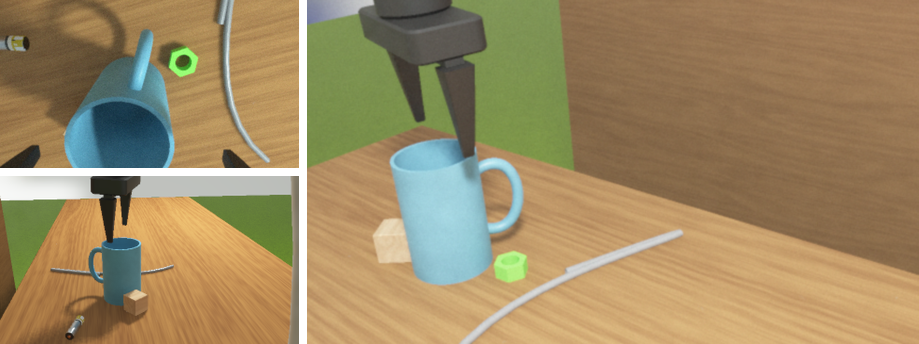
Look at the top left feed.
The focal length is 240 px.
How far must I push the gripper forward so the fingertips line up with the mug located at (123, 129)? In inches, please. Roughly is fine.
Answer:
Something like 4in.
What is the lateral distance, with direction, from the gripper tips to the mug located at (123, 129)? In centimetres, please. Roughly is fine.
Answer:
Probably 2cm to the left.
